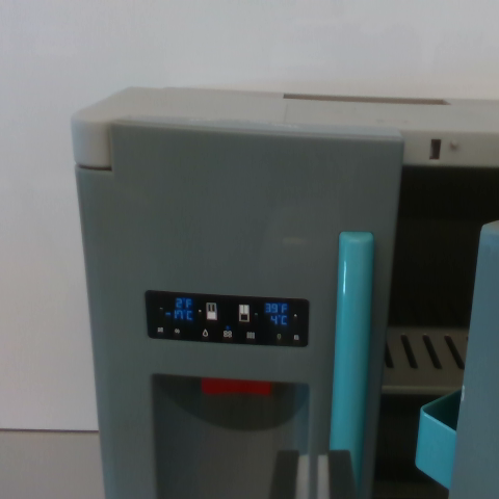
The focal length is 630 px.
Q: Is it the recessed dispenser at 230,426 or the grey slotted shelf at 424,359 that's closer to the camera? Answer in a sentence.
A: It's the recessed dispenser.
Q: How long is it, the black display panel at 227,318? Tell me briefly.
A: Maybe 0.084 metres.
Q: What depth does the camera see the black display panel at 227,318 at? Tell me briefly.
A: Looks like 0.334 metres.
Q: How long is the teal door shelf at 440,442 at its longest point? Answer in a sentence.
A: It's 0.043 metres long.
